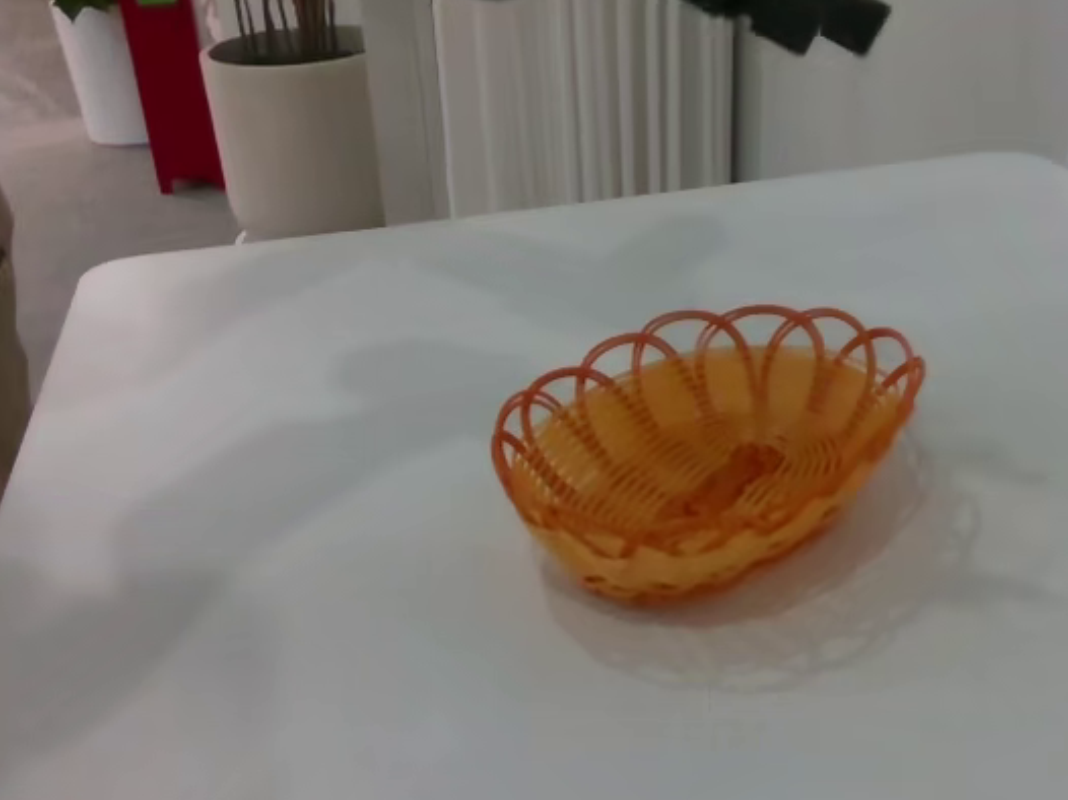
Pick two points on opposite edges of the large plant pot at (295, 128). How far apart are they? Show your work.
Actual span ≈ 27.8 cm
Opposite edges: (218, 143), (373, 124)
Span in pixels = √((373 - 218)² + (143 - 124)²) = 156 px
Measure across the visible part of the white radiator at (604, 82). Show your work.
Actual span ≈ 44.4 cm
Opposite edges: (443, 102), (731, 68)
Span in pixels = √((731 - 443)² + (102 - 68)²) = 290 px
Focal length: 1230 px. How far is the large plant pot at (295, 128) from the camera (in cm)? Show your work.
Distance = focal length × actual span / span in pixels = 1230 × 27.8 / 156 = 219.2 cm
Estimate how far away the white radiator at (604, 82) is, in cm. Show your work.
Distance = focal length × actual span / span in pixels = 1230 × 44.4 / 290 = 188.3 cm
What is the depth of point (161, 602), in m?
0.43
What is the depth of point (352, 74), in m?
2.17
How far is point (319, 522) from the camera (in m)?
0.46
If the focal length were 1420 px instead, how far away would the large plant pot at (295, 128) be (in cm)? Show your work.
Distance = focal length × actual span / span in pixels = 1420 × 27.8 / 156 = 253.1 cm
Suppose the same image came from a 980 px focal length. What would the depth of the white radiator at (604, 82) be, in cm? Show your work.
Distance = focal length × actual span / span in pixels = 980 × 44.4 / 290 = 150.0 cm
